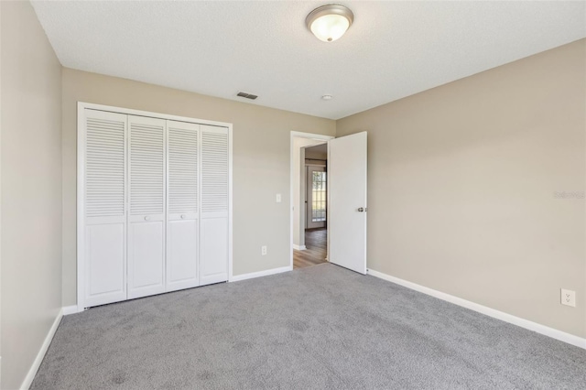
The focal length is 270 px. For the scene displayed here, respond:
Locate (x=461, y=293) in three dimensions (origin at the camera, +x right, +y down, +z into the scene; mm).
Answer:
(1780, 1043, 2826)

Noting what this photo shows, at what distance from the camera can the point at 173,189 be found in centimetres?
313

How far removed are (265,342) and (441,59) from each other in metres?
2.88

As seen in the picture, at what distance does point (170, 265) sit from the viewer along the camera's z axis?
3.13 m

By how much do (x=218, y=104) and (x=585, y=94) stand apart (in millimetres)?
3526

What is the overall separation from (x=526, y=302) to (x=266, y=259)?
112 inches

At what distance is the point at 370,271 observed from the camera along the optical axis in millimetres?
3836

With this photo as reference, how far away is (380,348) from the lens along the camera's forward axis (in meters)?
2.06

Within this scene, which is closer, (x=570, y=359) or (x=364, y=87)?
(x=570, y=359)

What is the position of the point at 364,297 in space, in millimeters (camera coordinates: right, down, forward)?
(821, 1166, 3045)

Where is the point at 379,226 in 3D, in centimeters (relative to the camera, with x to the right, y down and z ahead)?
(121, 44, 374)

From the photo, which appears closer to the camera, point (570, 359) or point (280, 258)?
point (570, 359)

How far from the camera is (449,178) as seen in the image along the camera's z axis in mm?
2936

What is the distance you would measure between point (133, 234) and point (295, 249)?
3.16 metres

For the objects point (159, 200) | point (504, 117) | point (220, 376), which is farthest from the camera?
point (159, 200)

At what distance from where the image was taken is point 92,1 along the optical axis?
5.65ft

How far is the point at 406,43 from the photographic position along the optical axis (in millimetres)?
2152

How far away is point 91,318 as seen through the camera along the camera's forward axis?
8.24 feet

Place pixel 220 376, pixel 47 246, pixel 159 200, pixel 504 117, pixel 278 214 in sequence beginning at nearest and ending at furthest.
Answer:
1. pixel 220 376
2. pixel 47 246
3. pixel 504 117
4. pixel 159 200
5. pixel 278 214

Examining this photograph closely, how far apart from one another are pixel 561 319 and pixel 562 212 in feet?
2.86

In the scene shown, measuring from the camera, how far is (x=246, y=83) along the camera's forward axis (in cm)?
299

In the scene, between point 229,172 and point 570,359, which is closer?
point 570,359

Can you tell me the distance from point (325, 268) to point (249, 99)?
2693mm
